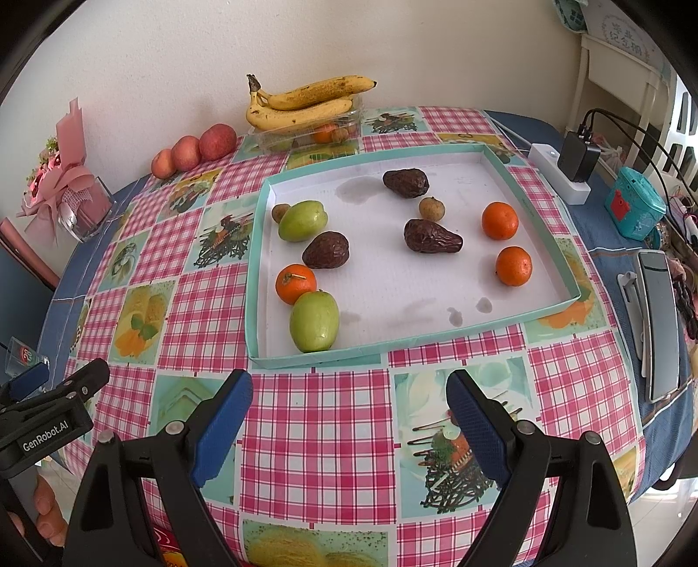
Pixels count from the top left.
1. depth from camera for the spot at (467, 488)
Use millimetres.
approximately 144 millimetres
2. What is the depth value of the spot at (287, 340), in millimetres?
approximately 224 millimetres
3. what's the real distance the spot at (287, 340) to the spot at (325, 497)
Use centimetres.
approximately 13.3 centimetres
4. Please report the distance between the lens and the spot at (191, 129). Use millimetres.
approximately 442 millimetres
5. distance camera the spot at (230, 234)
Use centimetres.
approximately 31.0 centimetres
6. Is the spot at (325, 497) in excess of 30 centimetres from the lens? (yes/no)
no
